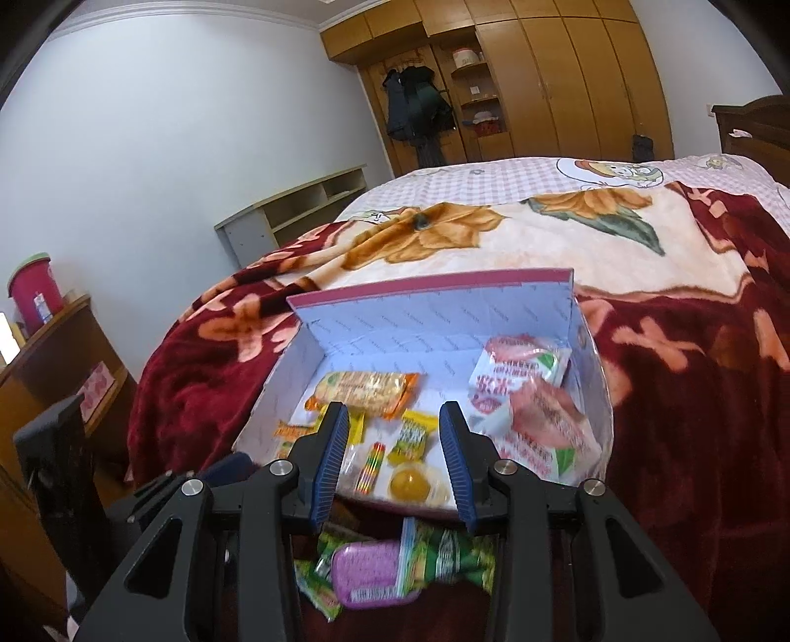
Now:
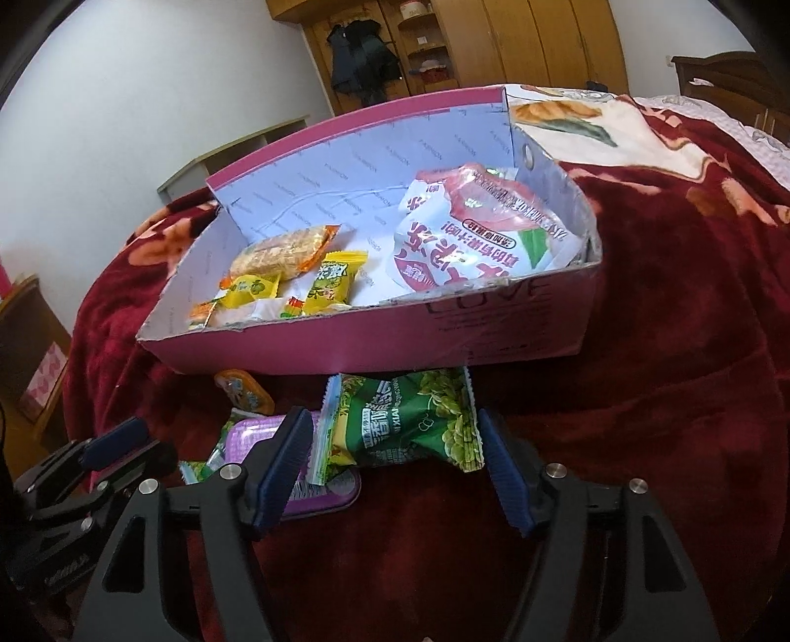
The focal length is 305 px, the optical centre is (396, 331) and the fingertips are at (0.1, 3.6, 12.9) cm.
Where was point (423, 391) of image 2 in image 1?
[475, 550]
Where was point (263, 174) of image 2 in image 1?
[344, 307]
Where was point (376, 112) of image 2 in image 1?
[455, 278]
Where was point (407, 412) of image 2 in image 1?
[465, 563]
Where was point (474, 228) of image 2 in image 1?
[526, 440]
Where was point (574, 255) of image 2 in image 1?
[592, 465]
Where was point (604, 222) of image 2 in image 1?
[628, 405]
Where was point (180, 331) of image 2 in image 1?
[270, 446]
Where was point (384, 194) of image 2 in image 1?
[454, 339]
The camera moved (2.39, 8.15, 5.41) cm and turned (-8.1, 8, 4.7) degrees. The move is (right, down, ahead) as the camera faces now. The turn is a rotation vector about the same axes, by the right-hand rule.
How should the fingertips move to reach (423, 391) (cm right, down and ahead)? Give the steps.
Same point in image 1: (475, 550)
Lens distortion: too large to triangulate
Depth ≈ 11.9 cm
Right of the camera = (x - centre x) · depth / focal length = (423 - 396) · 11.9 / 305 = 1.1 cm
Down from the camera = (y - centre y) · depth / focal length = (391 - 331) · 11.9 / 305 = 2.3 cm
From the fingertips = (right, down, depth) - fingertips = (1.1, 2.3, 11.9) - (0.1, 3.6, 12.9) = (1.0, -1.3, -1.0) cm
Between the fingers? maybe
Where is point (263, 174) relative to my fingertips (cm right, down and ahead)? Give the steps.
Same point in image 1: (344, 307)
Lens distortion: too large to triangulate
Depth ≈ 22.8 cm
Right of the camera ≈ -11.9 cm
Down from the camera ≈ -14.1 cm
From the fingertips = (right, down, depth) - fingertips = (-11.9, -14.1, 22.8) - (0.1, 3.6, 12.9) = (-12.0, -17.7, 9.9) cm
Between the fingers? no
